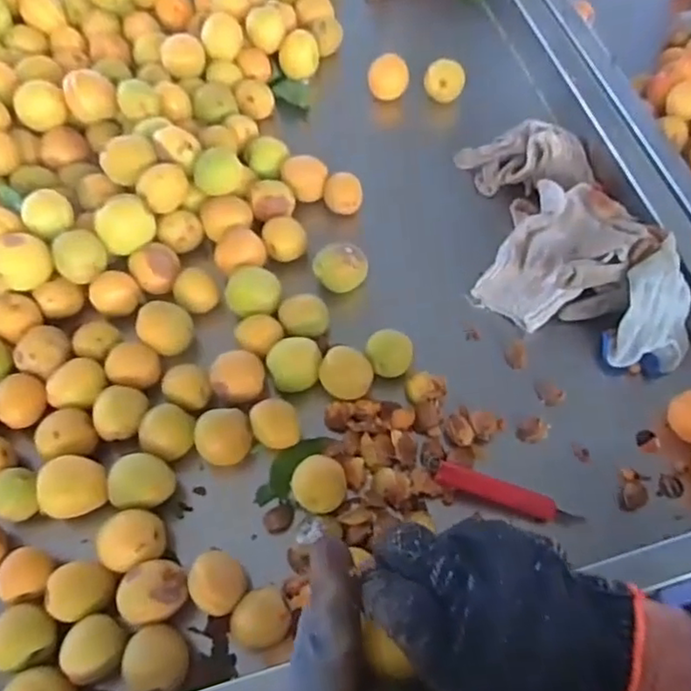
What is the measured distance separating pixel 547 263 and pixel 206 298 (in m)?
0.307

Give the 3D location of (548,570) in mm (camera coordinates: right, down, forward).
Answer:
(94, 104, 285)

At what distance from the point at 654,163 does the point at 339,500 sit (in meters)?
0.441

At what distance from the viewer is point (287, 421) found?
0.497 metres

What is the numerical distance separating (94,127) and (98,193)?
0.117m

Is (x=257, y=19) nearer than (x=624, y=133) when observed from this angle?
No

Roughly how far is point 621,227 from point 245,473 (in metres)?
0.389

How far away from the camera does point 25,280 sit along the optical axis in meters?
0.543

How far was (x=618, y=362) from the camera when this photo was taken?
536mm

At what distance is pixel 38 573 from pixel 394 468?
269 mm

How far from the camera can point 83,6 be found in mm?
761

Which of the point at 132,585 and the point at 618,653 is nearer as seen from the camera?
the point at 618,653

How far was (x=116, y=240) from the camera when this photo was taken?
562 mm

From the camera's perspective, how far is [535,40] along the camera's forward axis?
0.718 metres

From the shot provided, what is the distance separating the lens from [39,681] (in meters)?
0.397

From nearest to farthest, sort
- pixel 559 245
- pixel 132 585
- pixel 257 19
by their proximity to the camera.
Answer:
pixel 132 585 → pixel 559 245 → pixel 257 19

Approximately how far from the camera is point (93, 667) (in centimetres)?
41.0

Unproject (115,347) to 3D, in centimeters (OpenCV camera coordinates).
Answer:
(-18.9, 0.2, 52.9)

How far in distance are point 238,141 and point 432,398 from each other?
0.328 meters

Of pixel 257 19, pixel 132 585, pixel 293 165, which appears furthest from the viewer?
pixel 257 19

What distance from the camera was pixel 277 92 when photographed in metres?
0.715

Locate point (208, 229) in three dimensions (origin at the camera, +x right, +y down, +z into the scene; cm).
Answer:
(-12.7, -10.7, 59.8)

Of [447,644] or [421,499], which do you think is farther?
[421,499]
